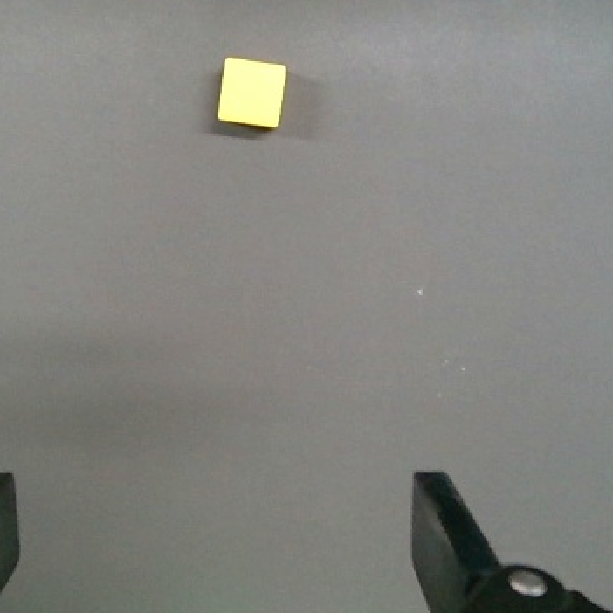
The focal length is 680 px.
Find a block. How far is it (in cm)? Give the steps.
Location: (254, 84)
Edges: (247, 124), (256, 61)
Apparent size = √((256 - 247)² + (124 - 61)²) = 64 px
Actual size ≈ 5.0 cm
Depth = focal length · actual size / apparent size = 680 · 5.0 / 64 = 53.1 cm
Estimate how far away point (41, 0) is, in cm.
59.0
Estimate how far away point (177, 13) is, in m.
0.59
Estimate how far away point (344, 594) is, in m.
0.68
